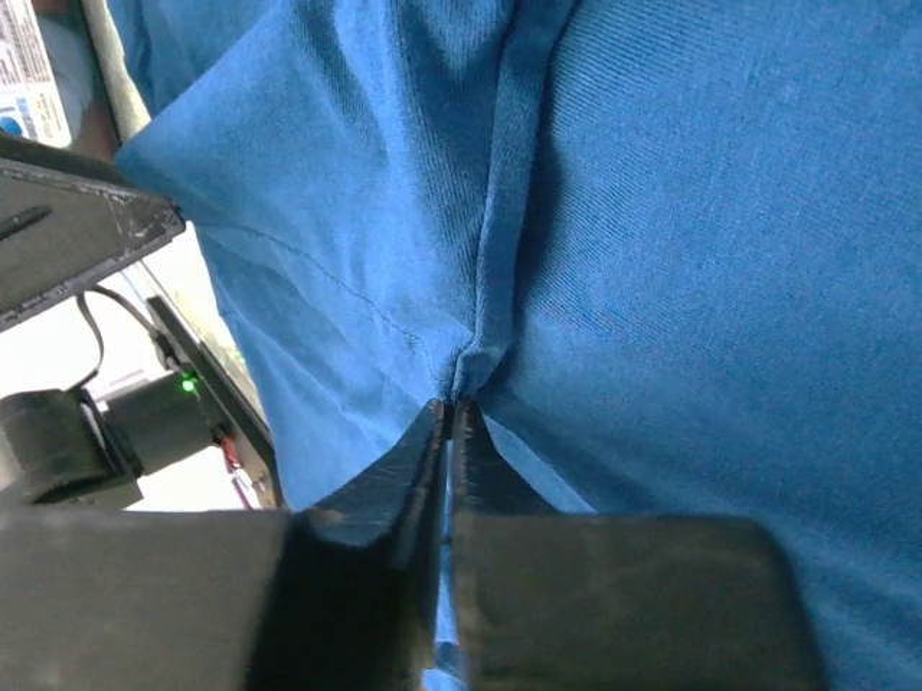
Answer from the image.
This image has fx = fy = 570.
Which half of the photo would you search to find the part of the blue cloth at column 625, row 223, left or right? Format: JSON
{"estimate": "right"}
If the sticker at column 30, row 100 were pushed farther away from the gripper in the camera view, which side of the gripper would it end up on, right or left? Format: JSON
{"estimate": "left"}
Should a stitched panorama frame go on the left or right edge to reveal more space on the side of the gripper opposite the sticker at column 30, row 100? Format: JSON
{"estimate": "right"}
